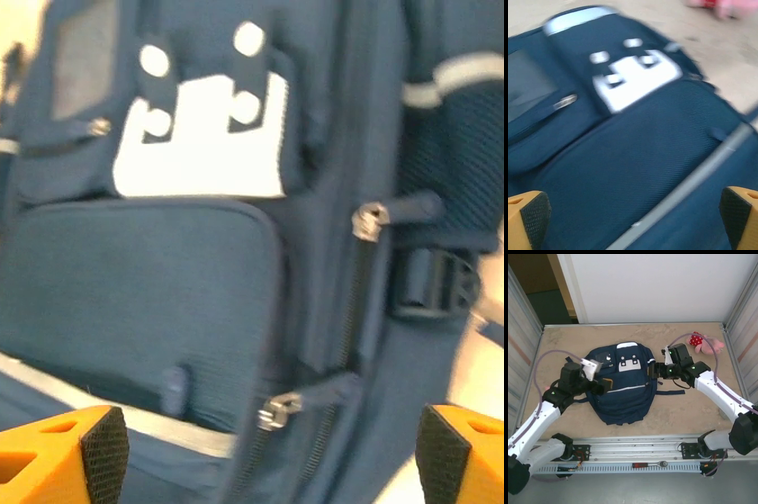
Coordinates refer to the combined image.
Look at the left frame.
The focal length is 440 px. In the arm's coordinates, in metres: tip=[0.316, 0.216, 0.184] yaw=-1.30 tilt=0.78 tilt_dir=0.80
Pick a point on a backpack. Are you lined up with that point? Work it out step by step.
Backpack: at (136, 293)
Where the gripper would land if it went straight down: (392, 395)
Gap right in the image ≈ -0.113 m
Gap up in the image ≈ 0.048 m
Image right, in the arm's axes = (cos(yaw), sin(yaw)) = (cos(-1.30), sin(-1.30)) = (0.267, -0.964)
Image up, in the arm's axes = (-sin(yaw), cos(yaw)) = (0.964, 0.267)
Move = gap right · image right + gap up · image up = -0.113 · (0.267, -0.964) + 0.048 · (0.964, 0.267) = (0.016, 0.122) m
Target = tip + move = (0.316, 0.216) + (0.016, 0.122) = (0.332, 0.338) m
Length of the move = √(0.016² + 0.122²) = 0.123 m
Lined up (within 0.02 m)? 0.123 ≥ 0.02, so no
